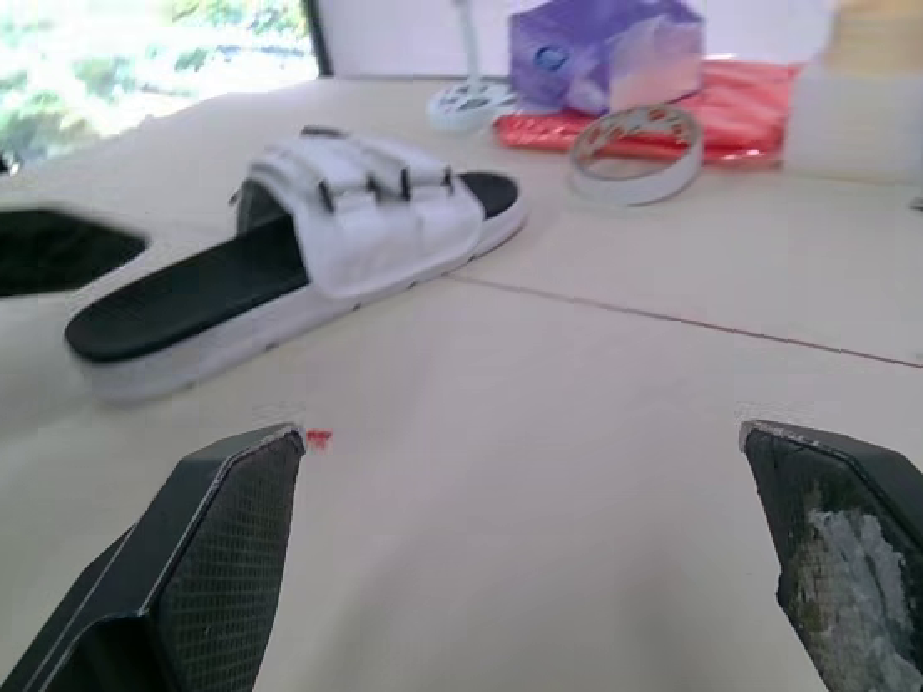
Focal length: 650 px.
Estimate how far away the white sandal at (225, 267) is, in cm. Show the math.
True size ≈ 21.3 cm
Opposite edges: (65, 338), (450, 169)
Apparent size = √((450 − 65)² + (338 − 169)²) = 420 px
Depth = focal length × true size ÷ apparent size = 650 × 21.3 ÷ 420 = 33.0 cm
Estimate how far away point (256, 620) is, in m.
0.08
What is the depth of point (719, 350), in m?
0.27
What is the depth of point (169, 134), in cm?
73.4
